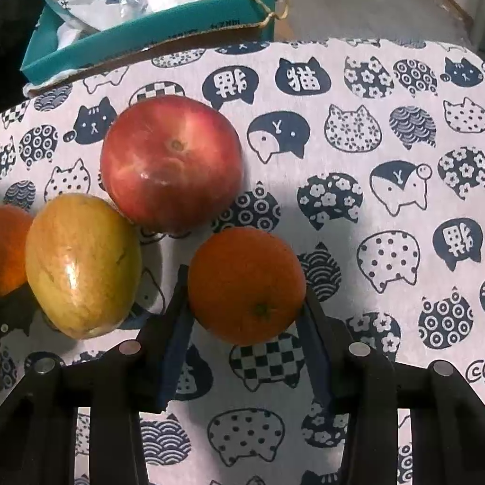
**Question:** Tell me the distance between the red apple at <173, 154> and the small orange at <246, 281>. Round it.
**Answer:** Roughly 6 centimetres

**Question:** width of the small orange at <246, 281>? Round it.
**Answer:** Roughly 4 centimetres

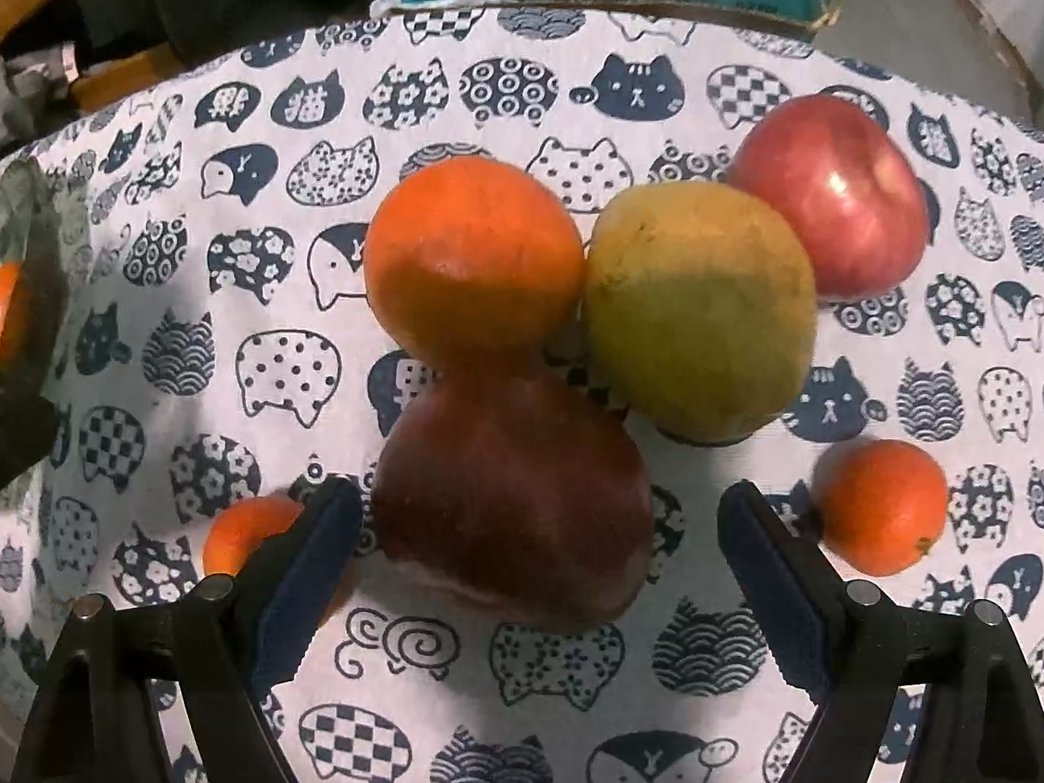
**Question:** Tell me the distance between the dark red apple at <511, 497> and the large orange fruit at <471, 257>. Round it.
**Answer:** Roughly 6 centimetres

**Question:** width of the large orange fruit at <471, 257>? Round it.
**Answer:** Roughly 6 centimetres

